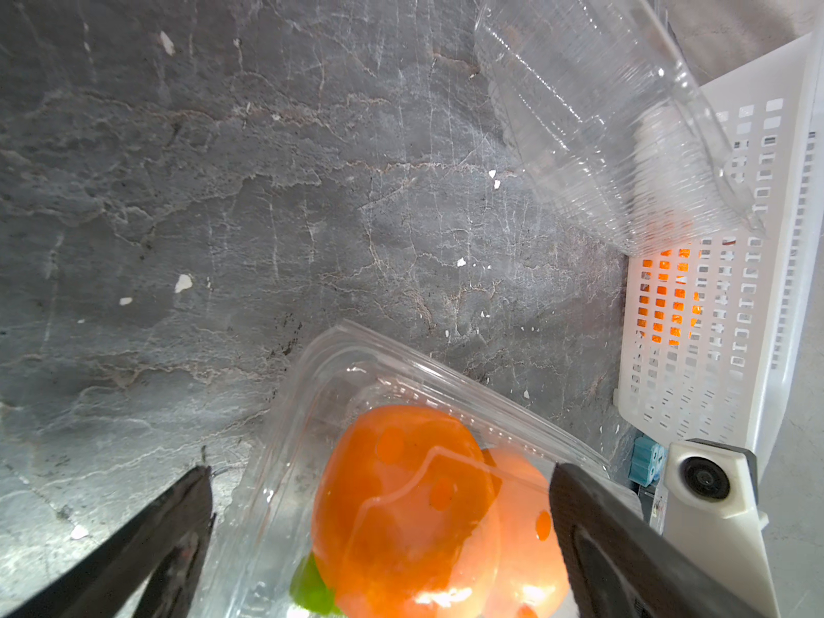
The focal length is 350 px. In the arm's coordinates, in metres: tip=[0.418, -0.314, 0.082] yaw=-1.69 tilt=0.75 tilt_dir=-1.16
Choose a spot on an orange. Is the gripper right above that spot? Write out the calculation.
Orange: at (384, 559)
Going straight down, the gripper lands at: (291, 411)
Offset right in the image: about 0.004 m
Offset up in the image: about -0.028 m
Image right, in the arm's axes = (cos(yaw), sin(yaw)) = (cos(-1.69), sin(-1.69)) = (-0.119, -0.993)
Image up, in the arm's axes = (-sin(yaw), cos(yaw)) = (0.993, -0.119)
Move = offset right * image right + offset up * image up = 0.004 * (-0.119, -0.993) + (-0.028) * (0.993, -0.119) = (-0.028, -0.001) m
Target = tip + move = (0.418, -0.314) + (-0.028, -0.001) = (0.390, -0.315) m
Distance to move = sqrt((-0.028)^2 + (-0.001)^2) = 0.028 m
Lined up (within 0.02 m)? 0.028 >= 0.02, so no
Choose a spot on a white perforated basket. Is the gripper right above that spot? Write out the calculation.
White perforated basket: at (717, 297)
Going straight down, the gripper lands at: (291, 411)
Offset right in the image: about 0.308 m
Offset up in the image: about 0.028 m
Image right, in the arm's axes = (cos(yaw), sin(yaw)) = (cos(-1.69), sin(-1.69)) = (-0.119, -0.993)
Image up, in the arm's axes = (-sin(yaw), cos(yaw)) = (0.993, -0.119)
Move = offset right * image right + offset up * image up = 0.308 * (-0.119, -0.993) + 0.028 * (0.993, -0.119) = (-0.009, -0.309) m
Target = tip + move = (0.418, -0.314) + (-0.009, -0.309) = (0.409, -0.623) m
Distance to move = sqrt((-0.009)^2 + (-0.309)^2) = 0.309 m
Lined up (within 0.02 m)? 0.309 >= 0.02, so no
